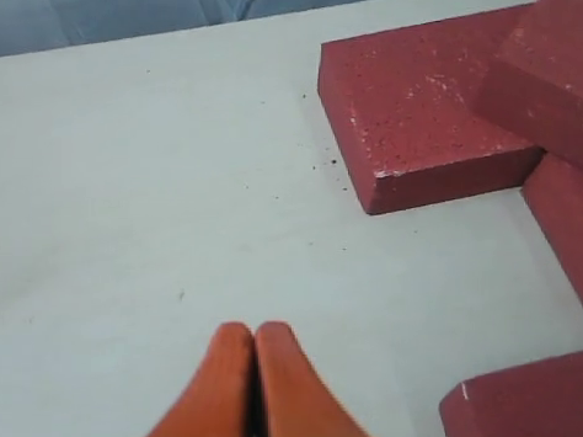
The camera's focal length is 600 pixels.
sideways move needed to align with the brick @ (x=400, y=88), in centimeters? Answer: 10.0 centimeters right
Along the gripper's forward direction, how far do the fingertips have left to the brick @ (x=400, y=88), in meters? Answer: 0.305 meters
